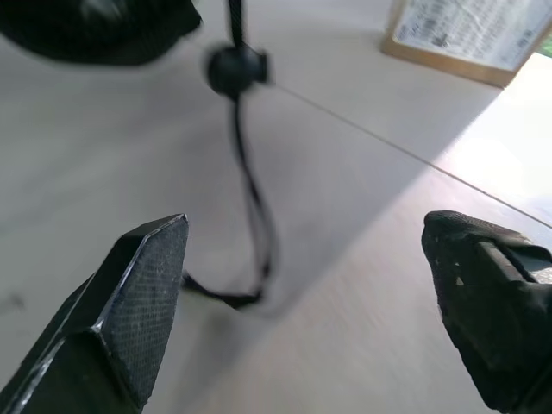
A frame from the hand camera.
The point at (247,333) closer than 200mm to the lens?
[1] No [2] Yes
2
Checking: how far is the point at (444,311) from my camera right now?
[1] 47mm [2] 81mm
2
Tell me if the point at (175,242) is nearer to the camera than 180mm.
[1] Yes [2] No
1
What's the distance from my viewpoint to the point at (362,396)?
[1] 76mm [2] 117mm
2
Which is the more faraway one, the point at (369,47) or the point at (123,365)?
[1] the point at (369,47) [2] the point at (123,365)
1
